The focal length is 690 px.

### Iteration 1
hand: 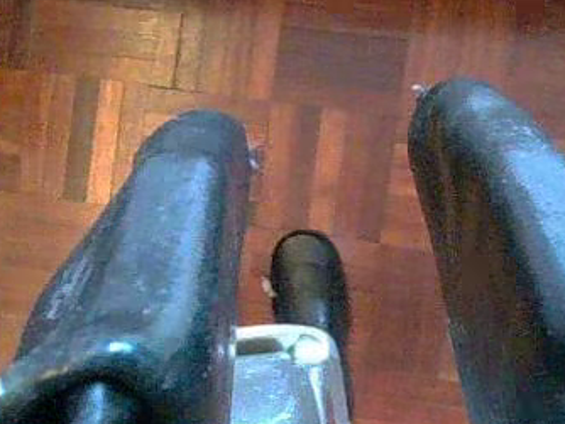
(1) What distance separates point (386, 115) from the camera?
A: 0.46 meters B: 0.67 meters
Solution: B: 0.67 meters
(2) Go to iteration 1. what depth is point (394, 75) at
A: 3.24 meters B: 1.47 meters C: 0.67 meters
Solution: C: 0.67 meters

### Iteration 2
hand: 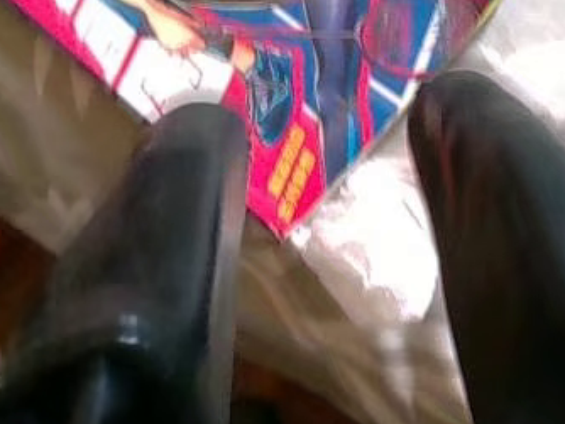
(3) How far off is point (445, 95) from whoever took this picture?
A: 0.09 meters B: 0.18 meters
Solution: A: 0.09 meters
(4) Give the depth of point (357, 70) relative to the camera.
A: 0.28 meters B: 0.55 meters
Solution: A: 0.28 meters
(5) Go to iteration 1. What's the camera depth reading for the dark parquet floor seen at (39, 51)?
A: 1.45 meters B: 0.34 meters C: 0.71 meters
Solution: C: 0.71 meters
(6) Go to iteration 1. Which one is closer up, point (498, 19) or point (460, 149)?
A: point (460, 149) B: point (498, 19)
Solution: A: point (460, 149)
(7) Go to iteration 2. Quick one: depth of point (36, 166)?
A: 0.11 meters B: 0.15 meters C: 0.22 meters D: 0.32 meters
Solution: D: 0.32 meters
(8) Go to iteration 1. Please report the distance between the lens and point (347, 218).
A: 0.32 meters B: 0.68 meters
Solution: B: 0.68 meters
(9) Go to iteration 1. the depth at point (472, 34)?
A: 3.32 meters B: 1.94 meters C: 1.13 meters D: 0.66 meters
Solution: D: 0.66 meters
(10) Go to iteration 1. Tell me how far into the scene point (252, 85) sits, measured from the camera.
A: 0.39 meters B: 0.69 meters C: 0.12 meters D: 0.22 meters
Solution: B: 0.69 meters
